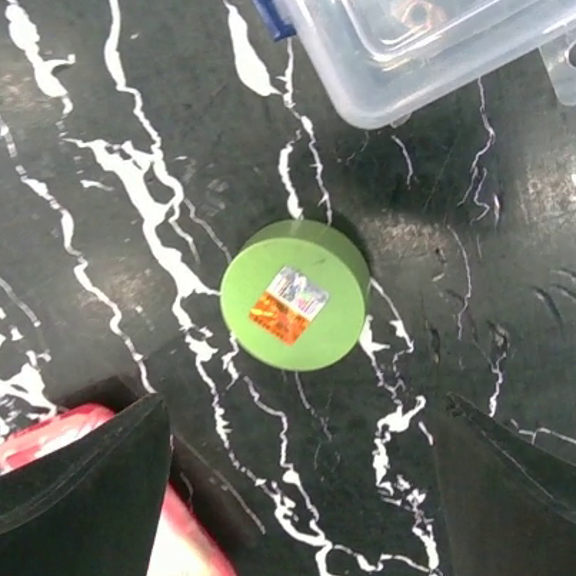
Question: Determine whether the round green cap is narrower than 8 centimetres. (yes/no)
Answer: yes

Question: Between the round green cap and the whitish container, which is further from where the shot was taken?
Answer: the round green cap

